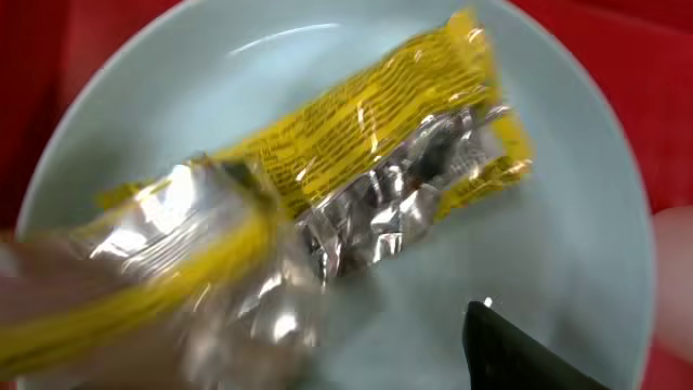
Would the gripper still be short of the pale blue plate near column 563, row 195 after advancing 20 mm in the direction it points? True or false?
True.
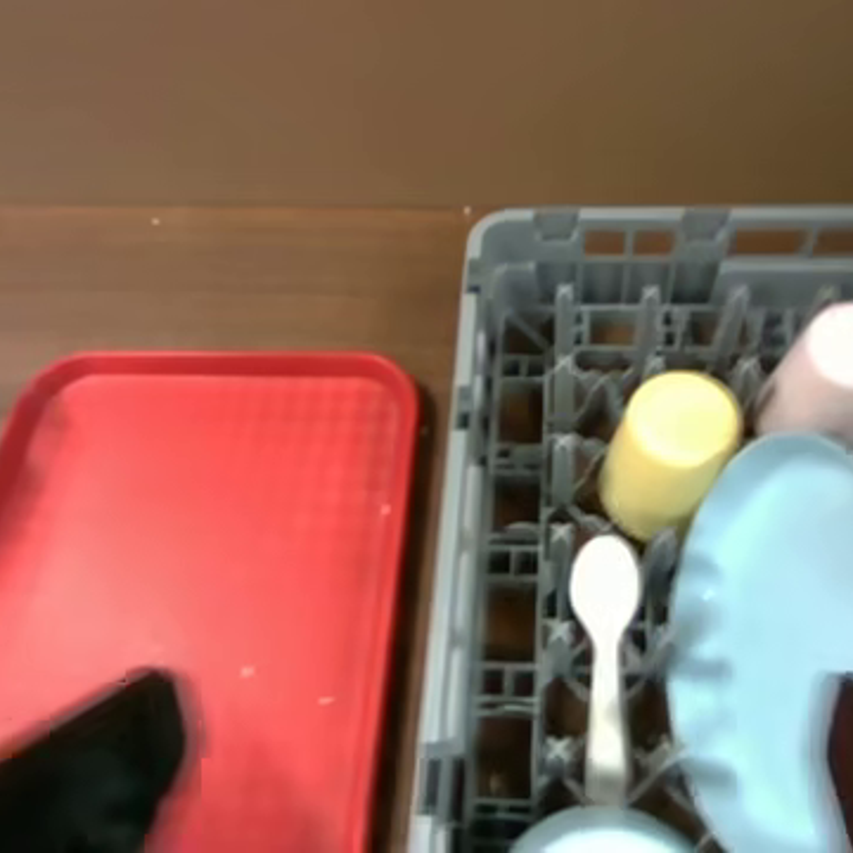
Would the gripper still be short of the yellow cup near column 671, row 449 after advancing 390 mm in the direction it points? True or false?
False.
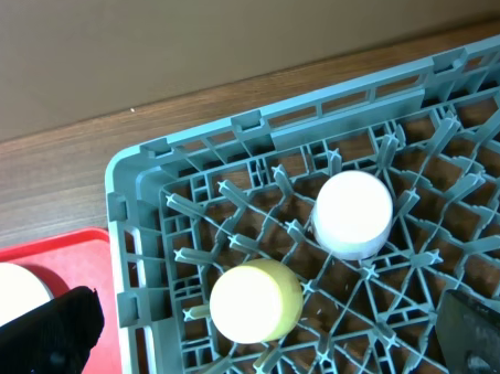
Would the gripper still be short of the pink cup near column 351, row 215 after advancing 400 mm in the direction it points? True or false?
False.
